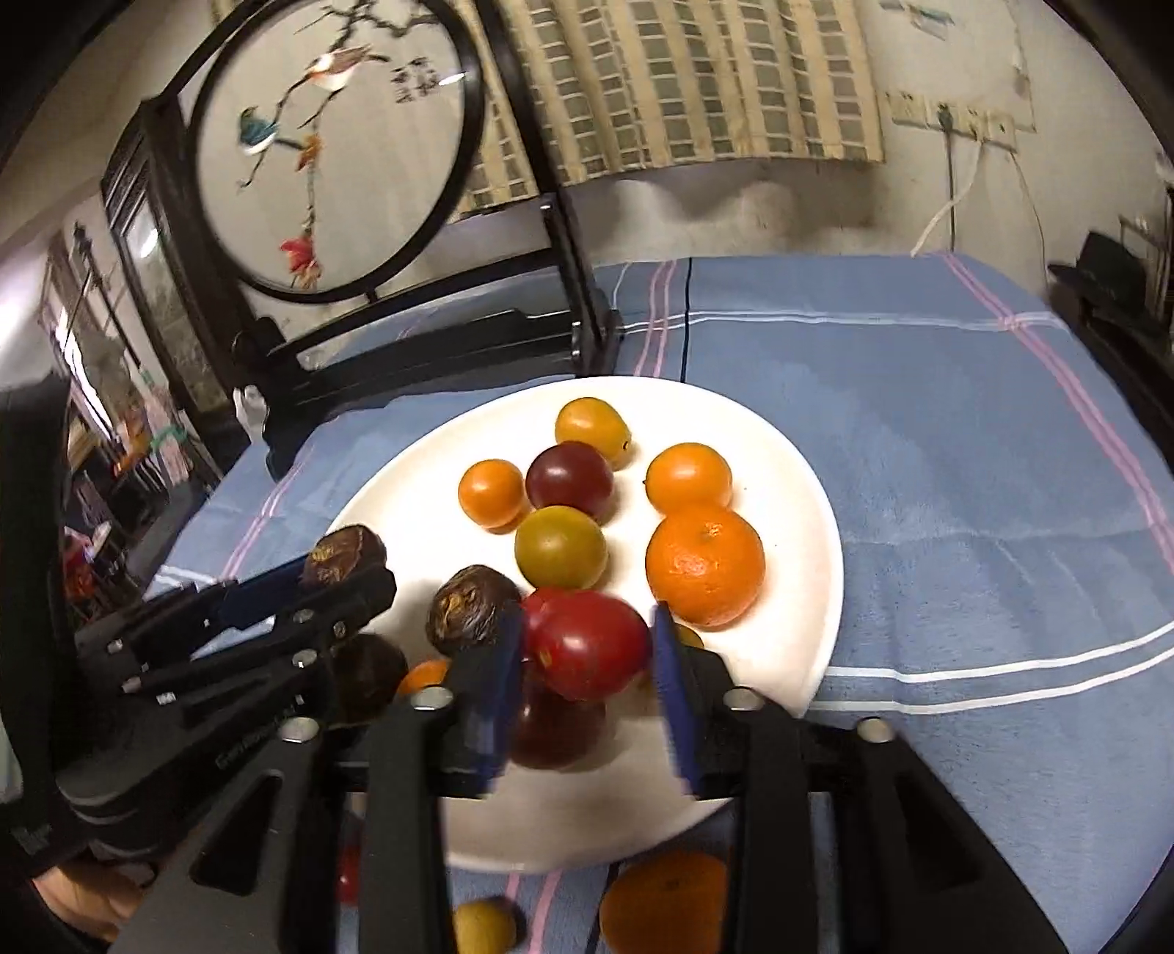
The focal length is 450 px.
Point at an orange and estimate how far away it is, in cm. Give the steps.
Position in the image: (703, 558)
Edges: (661, 523), (750, 605)
Size in pixels = √((750 - 661)² + (605 - 523)²) = 121 px
True size ≈ 4.4 cm
Depth = focal length · true size / size in pixels = 450 · 4.4 / 121 = 16.4 cm
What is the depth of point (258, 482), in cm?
38.0
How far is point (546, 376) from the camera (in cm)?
36.0
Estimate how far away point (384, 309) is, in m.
0.316
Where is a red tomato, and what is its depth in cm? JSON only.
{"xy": [593, 643], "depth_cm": 10.3}
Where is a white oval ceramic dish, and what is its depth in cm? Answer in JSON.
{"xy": [613, 806], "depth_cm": 12.1}
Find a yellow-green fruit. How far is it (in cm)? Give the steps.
Position in the image: (593, 422)
Edges: (560, 412), (629, 443)
Size in pixels = √((629 - 560)² + (443 - 412)²) = 76 px
True size ≈ 4.0 cm
Depth = focal length · true size / size in pixels = 450 · 4.0 / 76 = 23.7 cm
